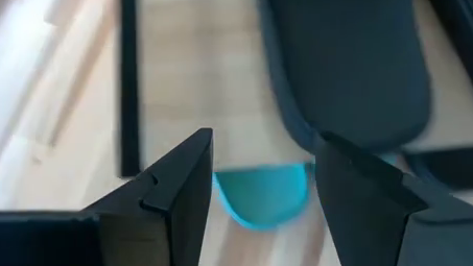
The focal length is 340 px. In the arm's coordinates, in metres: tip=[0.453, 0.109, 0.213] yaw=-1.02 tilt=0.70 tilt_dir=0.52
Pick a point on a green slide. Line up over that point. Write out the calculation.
Green slide: pixel (261, 194)
Where the gripper would land: (254, 173)
Gap right in the picture ≈ 0.016 m
Gap up in the picture ≈ -0.005 m
Picture right, in the arm's axes = (cos(yaw), sin(yaw)) = (cos(-1.02), sin(-1.02)) = (0.523, -0.852)
Picture up, in the arm's axes = (-sin(yaw), cos(yaw)) = (0.852, 0.523)
Move = gap right * picture right + gap up * picture up = 0.016 * (0.523, -0.852) + (-0.005) * (0.852, 0.523) = (0.004, -0.016) m
New position = tip + move = (0.453, 0.109) + (0.004, -0.016) = (0.457, 0.093) m
Length of the move = sqrt(0.004^2 + (-0.016)^2) = 0.016 m
Lined up before moving (within 0.02 m)? 0.016 < 0.02, so yes
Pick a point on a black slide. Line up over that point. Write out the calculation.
Black slide: pixel (340, 32)
Where the gripper would land: (254, 173)
Gap right in the picture ≈ 0.055 m
Gap up in the picture ≈ 0.084 m
Picture right, in the arm's axes = (cos(yaw), sin(yaw)) = (cos(-1.02), sin(-1.02)) = (0.523, -0.852)
Picture up, in the arm's axes = (-sin(yaw), cos(yaw)) = (0.852, 0.523)
Move = gap right * picture right + gap up * picture up = 0.055 * (0.523, -0.852) + 0.084 * (0.852, 0.523) = (0.100, -0.003) m
New position = tip + move = (0.453, 0.109) + (0.100, -0.003) = (0.553, 0.106) m
Length of the move = sqrt(0.100^2 + (-0.003)^2) = 0.100 m
Lined up before moving (within 0.02 m)? 0.100 >= 0.02, so no
